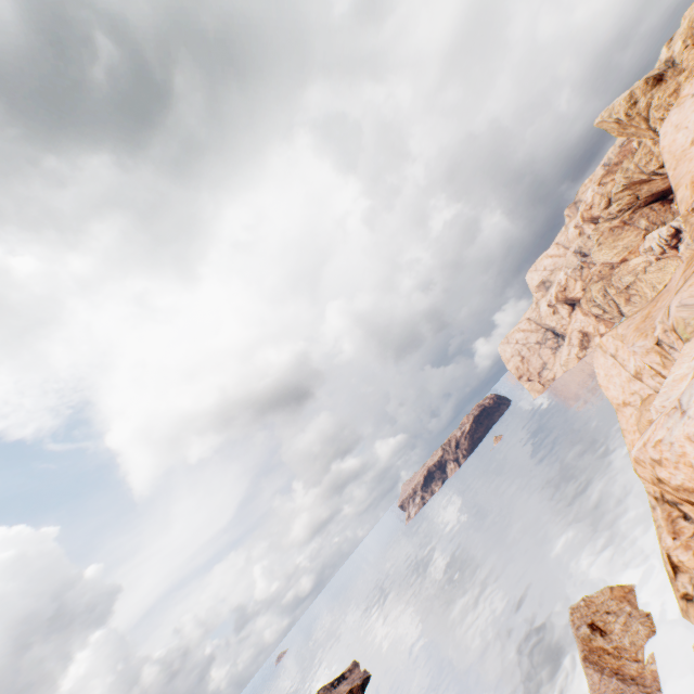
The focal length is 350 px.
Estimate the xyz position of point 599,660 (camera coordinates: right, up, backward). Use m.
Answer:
(23.89, -29.74, -32.88)

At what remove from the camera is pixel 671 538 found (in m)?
32.0

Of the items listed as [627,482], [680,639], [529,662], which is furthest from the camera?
[627,482]

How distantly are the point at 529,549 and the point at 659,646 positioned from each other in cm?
3430

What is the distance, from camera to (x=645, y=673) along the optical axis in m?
29.9

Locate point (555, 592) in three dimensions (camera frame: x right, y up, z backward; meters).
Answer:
(28.95, -34.06, -48.12)

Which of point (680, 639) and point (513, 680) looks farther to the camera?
point (513, 680)

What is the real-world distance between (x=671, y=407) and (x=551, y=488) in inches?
2925

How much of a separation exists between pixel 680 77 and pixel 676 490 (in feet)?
337

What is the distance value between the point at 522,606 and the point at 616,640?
2122cm

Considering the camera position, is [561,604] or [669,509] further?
[561,604]

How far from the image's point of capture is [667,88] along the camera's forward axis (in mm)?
74438

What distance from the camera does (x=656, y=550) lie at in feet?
127

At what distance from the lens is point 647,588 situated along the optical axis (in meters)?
36.1

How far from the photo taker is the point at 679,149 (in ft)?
83.6

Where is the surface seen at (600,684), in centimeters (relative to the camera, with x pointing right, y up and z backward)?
(2280, -3042, -3125)

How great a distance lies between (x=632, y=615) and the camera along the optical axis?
34875 mm

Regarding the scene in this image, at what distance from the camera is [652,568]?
123ft

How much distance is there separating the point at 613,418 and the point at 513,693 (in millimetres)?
55009

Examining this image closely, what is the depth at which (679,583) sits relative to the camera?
101 ft

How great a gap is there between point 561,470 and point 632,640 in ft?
157

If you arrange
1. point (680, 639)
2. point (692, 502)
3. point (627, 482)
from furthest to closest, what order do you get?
point (627, 482)
point (680, 639)
point (692, 502)

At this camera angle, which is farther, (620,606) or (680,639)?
(620,606)
